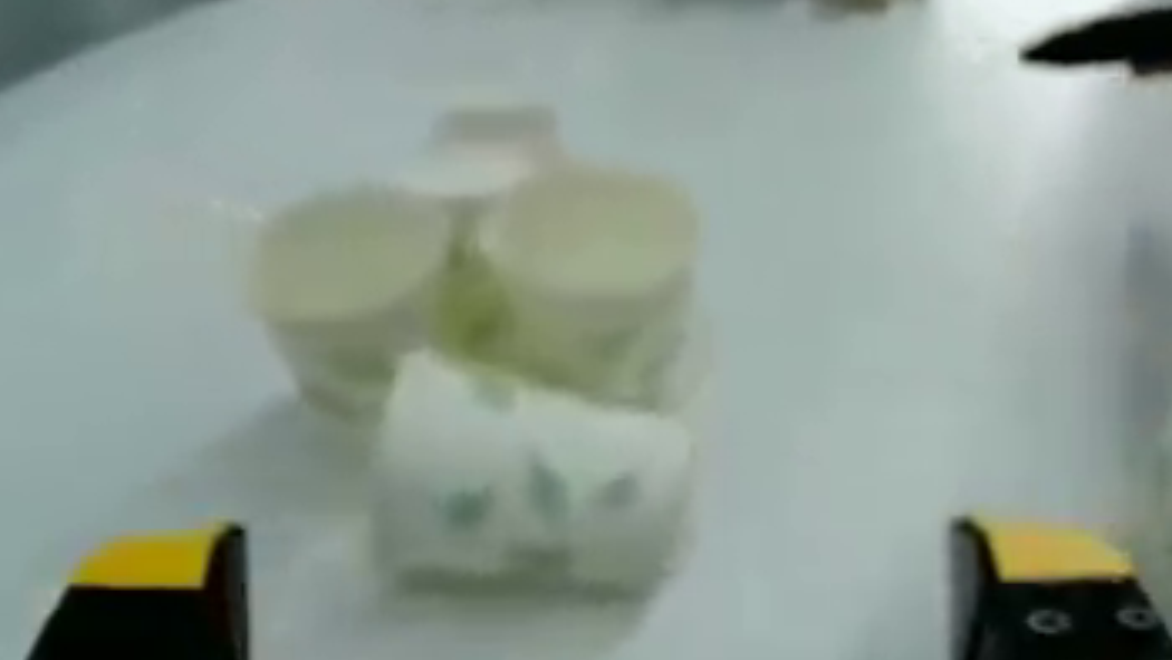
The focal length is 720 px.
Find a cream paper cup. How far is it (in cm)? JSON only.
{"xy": [587, 249], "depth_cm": 23.0}
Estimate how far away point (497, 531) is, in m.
0.184
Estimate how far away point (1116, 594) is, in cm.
6.8
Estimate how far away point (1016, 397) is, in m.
0.264
